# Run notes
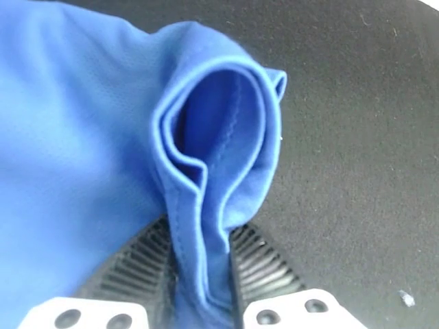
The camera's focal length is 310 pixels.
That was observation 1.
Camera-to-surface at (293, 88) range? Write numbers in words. Eighteen centimetres.
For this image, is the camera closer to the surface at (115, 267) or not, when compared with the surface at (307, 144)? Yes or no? Yes.
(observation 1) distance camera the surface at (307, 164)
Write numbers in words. Seventeen centimetres.
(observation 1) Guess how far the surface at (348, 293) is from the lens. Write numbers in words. Seventeen centimetres.
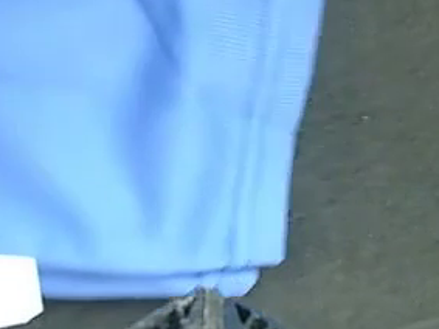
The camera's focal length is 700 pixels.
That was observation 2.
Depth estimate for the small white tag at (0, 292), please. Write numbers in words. Nineteen centimetres.
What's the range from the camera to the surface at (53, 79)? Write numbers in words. Twenty centimetres.
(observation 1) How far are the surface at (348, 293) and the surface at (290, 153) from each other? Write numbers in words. Eight centimetres.
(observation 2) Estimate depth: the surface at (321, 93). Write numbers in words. Twenty-three centimetres.
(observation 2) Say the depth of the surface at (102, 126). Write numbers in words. Twenty centimetres.
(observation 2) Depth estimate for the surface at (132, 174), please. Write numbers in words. Twenty centimetres.
